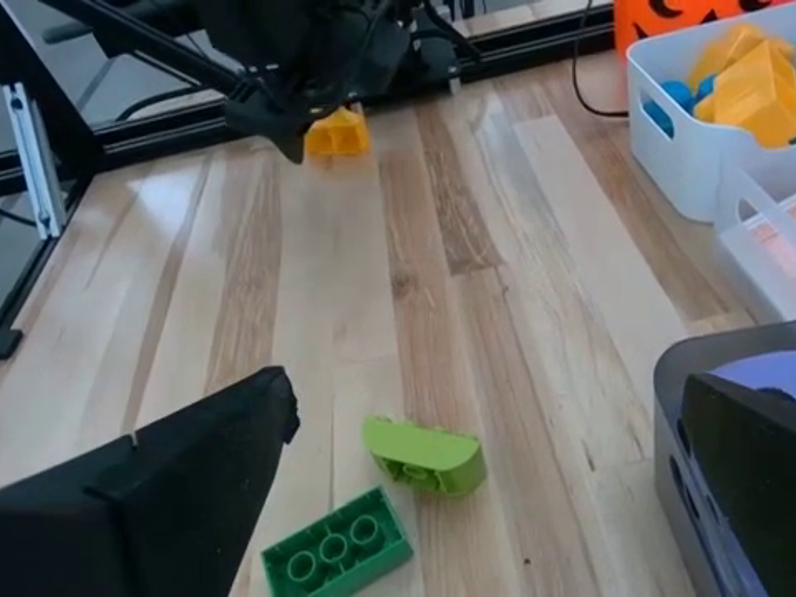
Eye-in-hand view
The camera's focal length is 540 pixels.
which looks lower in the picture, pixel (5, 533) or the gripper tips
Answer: pixel (5, 533)
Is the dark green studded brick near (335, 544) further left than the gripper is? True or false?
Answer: true
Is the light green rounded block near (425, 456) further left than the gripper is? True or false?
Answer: true
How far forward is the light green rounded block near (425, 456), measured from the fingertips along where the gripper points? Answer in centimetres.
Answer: 12.5 cm
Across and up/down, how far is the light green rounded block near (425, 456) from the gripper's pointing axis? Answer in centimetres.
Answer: left by 1.7 cm, then down by 10.8 cm
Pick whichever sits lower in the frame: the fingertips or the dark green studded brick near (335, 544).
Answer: the dark green studded brick near (335, 544)
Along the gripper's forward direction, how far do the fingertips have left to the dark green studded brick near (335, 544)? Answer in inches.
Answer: 4.0 in
